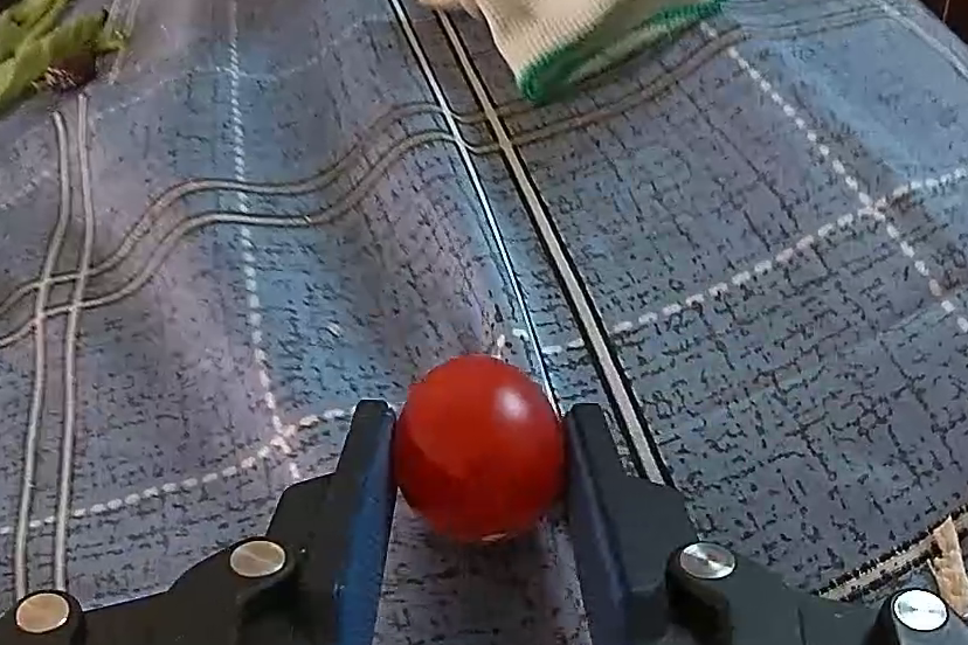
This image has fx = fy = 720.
Would you say the cherry tomato at pixel [478, 444] is wider than 4 cm? True or false?
=> false
